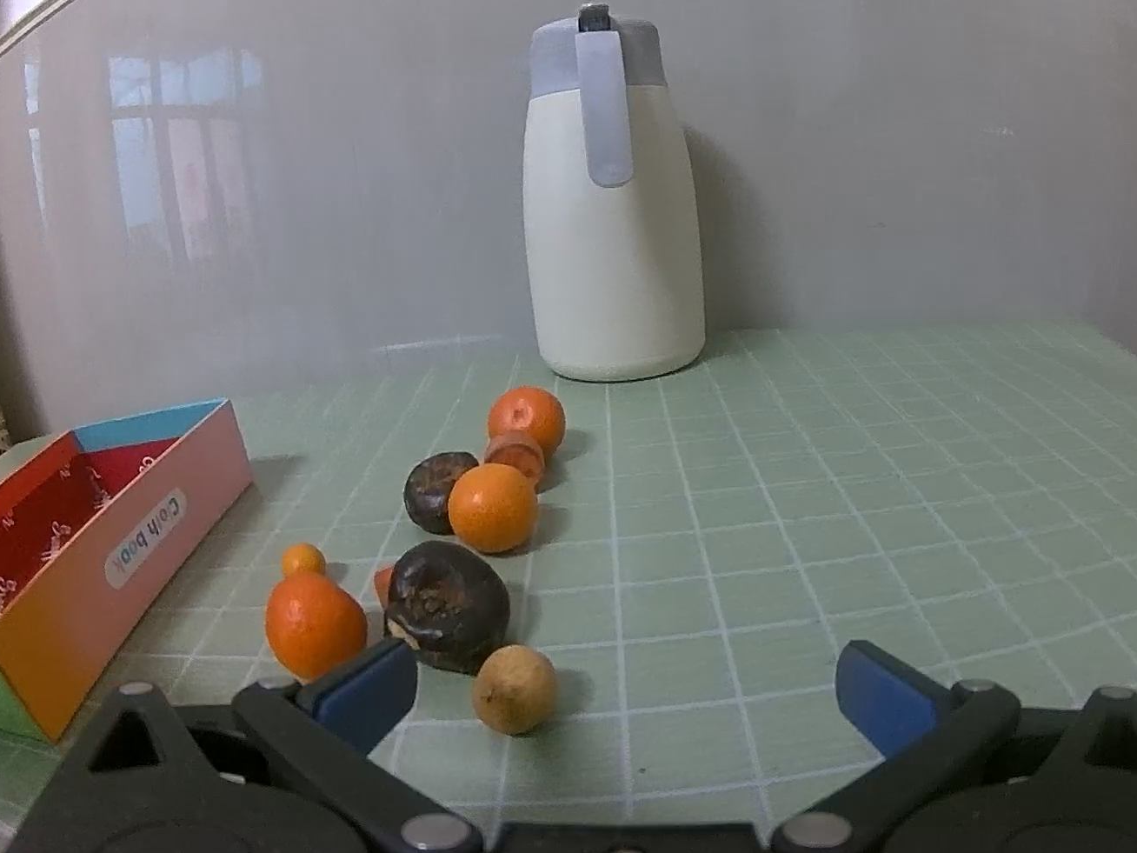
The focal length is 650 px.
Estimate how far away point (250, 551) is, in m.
0.288
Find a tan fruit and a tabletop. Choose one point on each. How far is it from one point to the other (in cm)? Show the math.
Tan fruit: at (515, 689), depth ~ 17.4 cm
Tabletop: at (949, 511), depth ~ 26.7 cm
Offset in the image plane ~ 18.3 cm
Depth offset = 26.7 - 17.4 = 9.3 cm
Straight-line distance = sqrt(offset in the image plane**2 + depth offset**2) = sqrt(18.3**2 + 9.3**2) = 20.5 cm
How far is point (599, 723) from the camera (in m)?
0.186
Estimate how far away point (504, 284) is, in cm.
52.2
